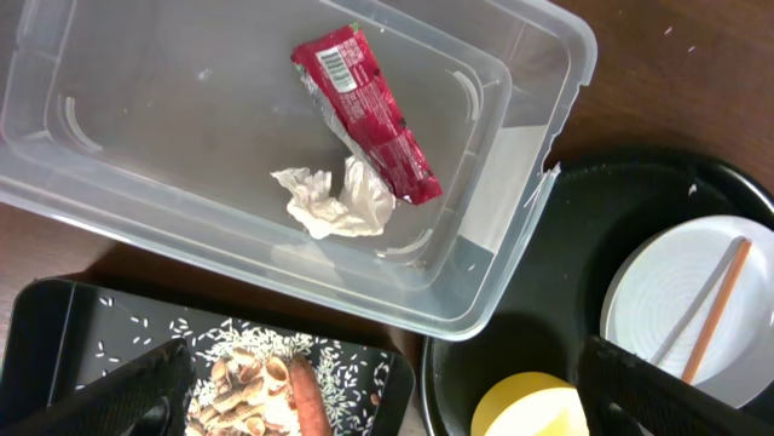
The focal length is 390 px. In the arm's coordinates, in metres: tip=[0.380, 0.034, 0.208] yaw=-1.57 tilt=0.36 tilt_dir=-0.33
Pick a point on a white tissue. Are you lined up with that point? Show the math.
White tissue: pixel (351, 217)
Going straight down, the gripper lands at: (354, 236)
Error right in the picture ≈ -0.002 m
Error up in the picture ≈ 0.013 m
Picture right, in the arm's axes = (cos(yaw), sin(yaw)) = (cos(-1.57), sin(-1.57)) = (0.001, -1.000)
Picture up, in the arm's axes = (-sin(yaw), cos(yaw)) = (1.000, 0.001)
Move = error right · picture right + error up · picture up = -0.002 · (0.001, -1.000) + 0.013 · (1.000, 0.001) = (0.013, 0.002) m
New position = tip + move = (0.380, 0.034) + (0.013, 0.002) = (0.393, 0.036) m
Length of the move = √(0.013² + 0.002²) = 0.013 m
Lined up (within 0.02 m)? 0.013 < 0.02, so yes
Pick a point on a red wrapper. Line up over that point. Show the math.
Red wrapper: pixel (334, 59)
Going straight down, the gripper lands at: (354, 236)
Error right in the picture ≈ -0.014 m
Error up in the picture ≈ 0.121 m
Picture right, in the arm's axes = (cos(yaw), sin(yaw)) = (cos(-1.57), sin(-1.57)) = (0.001, -1.000)
Picture up, in the arm's axes = (-sin(yaw), cos(yaw)) = (1.000, 0.001)
Move = error right · picture right + error up · picture up = -0.014 · (0.001, -1.000) + 0.121 · (1.000, 0.001) = (0.121, 0.014) m
New position = tip + move = (0.380, 0.034) + (0.121, 0.014) = (0.501, 0.048) m
Length of the move = √(0.121² + 0.014²) = 0.122 m
Lined up already (within 0.02 m)? 0.122 ≥ 0.02, so no
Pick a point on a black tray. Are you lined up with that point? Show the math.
Black tray: pixel (622, 195)
Going straight down, the gripper lands at: (354, 236)
Error right in the picture ≈ 0.229 m
Error up in the picture ≈ 0.028 m
Picture right, in the arm's axes = (cos(yaw), sin(yaw)) = (cos(-1.57), sin(-1.57)) = (0.001, -1.000)
Picture up, in the arm's axes = (-sin(yaw), cos(yaw)) = (1.000, 0.001)
Move = error right · picture right + error up · picture up = 0.229 · (0.001, -1.000) + 0.028 · (1.000, 0.001) = (0.028, -0.229) m
New position = tip + move = (0.380, 0.034) + (0.028, -0.229) = (0.408, -0.195) m
Length of the move = √(0.028² + (-0.229)²) = 0.231 m
Lined up (within 0.02 m)? 0.231 ≥ 0.02, so no
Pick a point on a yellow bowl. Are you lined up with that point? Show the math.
Yellow bowl: pixel (530, 406)
Going straight down, the gripper lands at: (354, 236)
Error right in the picture ≈ 0.136 m
Error up in the picture ≈ -0.134 m
Picture right, in the arm's axes = (cos(yaw), sin(yaw)) = (cos(-1.57), sin(-1.57)) = (0.001, -1.000)
Picture up, in the arm's axes = (-sin(yaw), cos(yaw)) = (1.000, 0.001)
Move = error right · picture right + error up · picture up = 0.136 · (0.001, -1.000) + (-0.134) · (1.000, 0.001) = (-0.134, -0.136) m
New position = tip + move = (0.380, 0.034) + (-0.134, -0.136) = (0.246, -0.102) m
Length of the move = √((-0.134)² + (-0.136)²) = 0.191 m
Lined up (within 0.02 m)? 0.191 ≥ 0.02, so no
